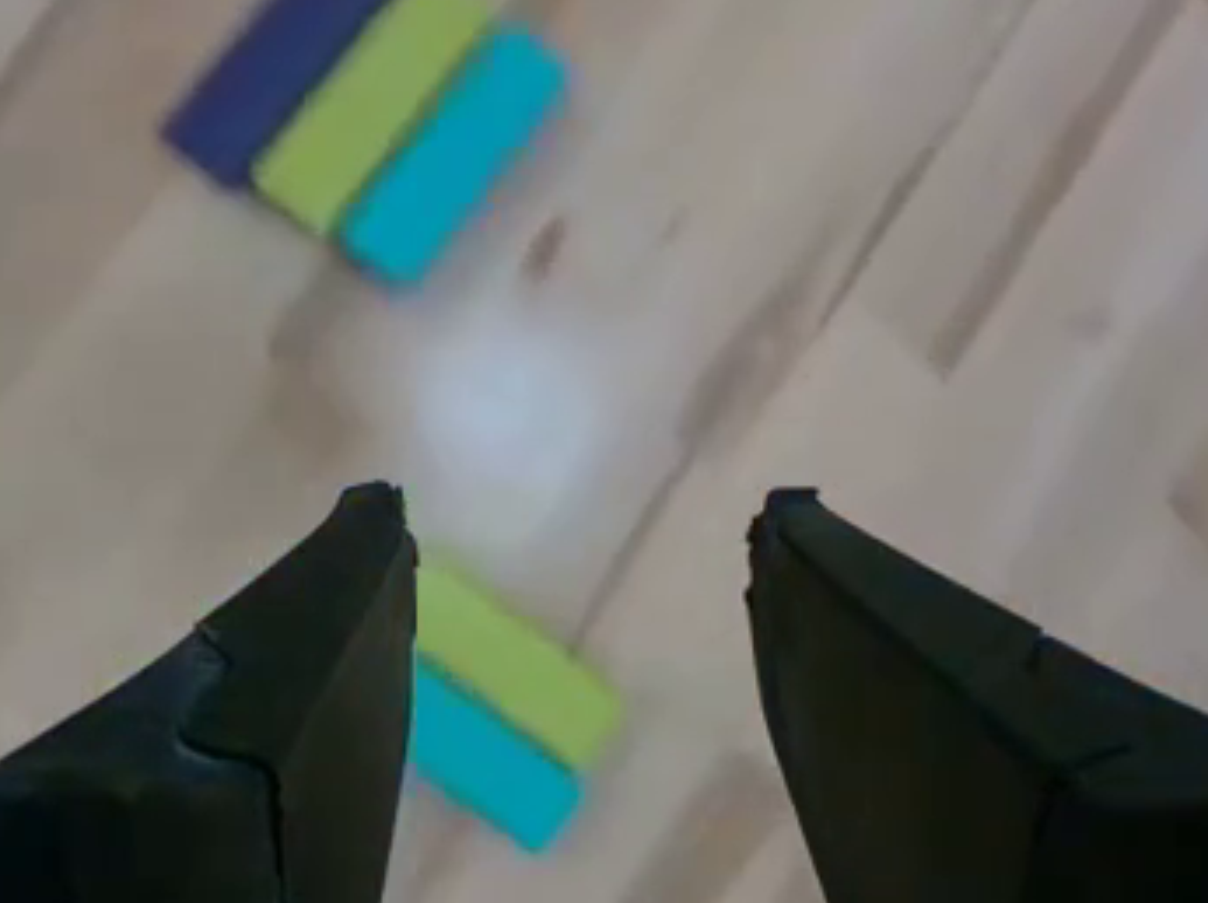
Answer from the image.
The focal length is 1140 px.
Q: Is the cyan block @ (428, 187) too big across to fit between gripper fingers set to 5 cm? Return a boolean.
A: false
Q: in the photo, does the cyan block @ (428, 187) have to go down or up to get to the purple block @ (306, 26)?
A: up
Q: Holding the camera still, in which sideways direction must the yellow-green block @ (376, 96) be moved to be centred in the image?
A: right
